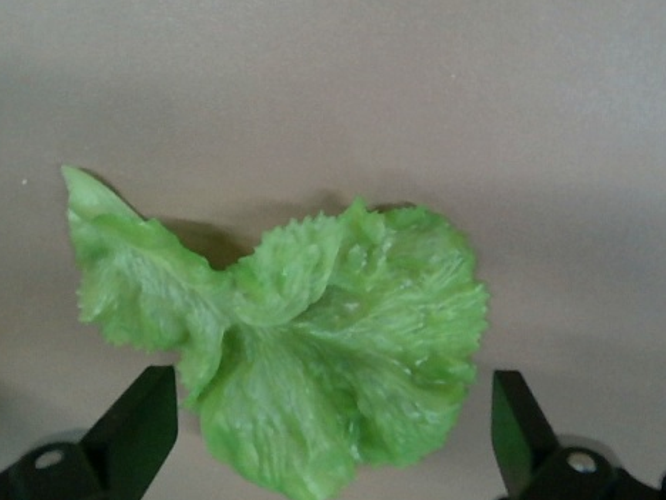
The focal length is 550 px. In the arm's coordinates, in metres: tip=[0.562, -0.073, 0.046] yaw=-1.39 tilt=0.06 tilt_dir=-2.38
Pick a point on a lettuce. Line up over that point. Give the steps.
Lettuce: at (325, 349)
Going straight down, the gripper lands at: (340, 327)
Offset right in the picture ≈ -0.006 m
Offset up in the picture ≈ -0.010 m
Picture right, in the arm's axes = (cos(yaw), sin(yaw)) = (cos(-1.39), sin(-1.39)) = (0.180, -0.984)
Picture up, in the arm's axes = (-sin(yaw), cos(yaw)) = (0.984, 0.180)
Move = offset right * picture right + offset up * picture up = -0.006 * (0.180, -0.984) + (-0.010) * (0.984, 0.180) = (-0.011, 0.004) m
Goal = tip + move = (0.562, -0.073) + (-0.011, 0.004) = (0.551, -0.069) m
Length of the move = sqrt((-0.011)^2 + 0.004^2) = 0.012 m
Lined up already (within 0.02 m)? 0.012 < 0.02, so yes
